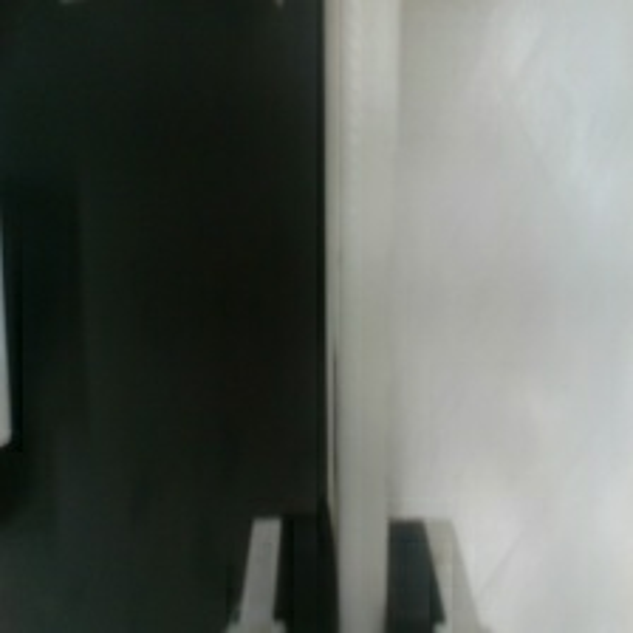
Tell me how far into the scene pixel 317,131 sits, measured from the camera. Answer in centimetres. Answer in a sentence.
Pixel 317,131 has a depth from the camera of 19 centimetres.

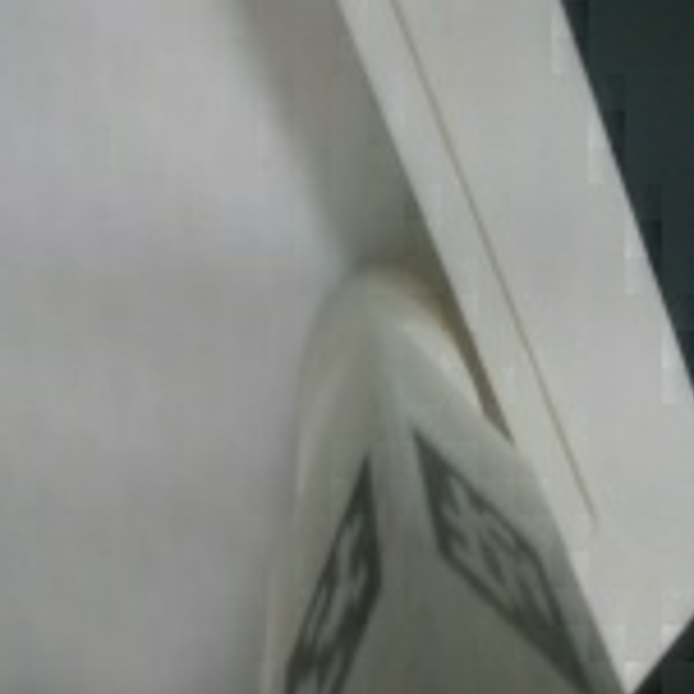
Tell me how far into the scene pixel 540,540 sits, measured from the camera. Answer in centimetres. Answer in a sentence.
Pixel 540,540 has a depth from the camera of 9 centimetres.

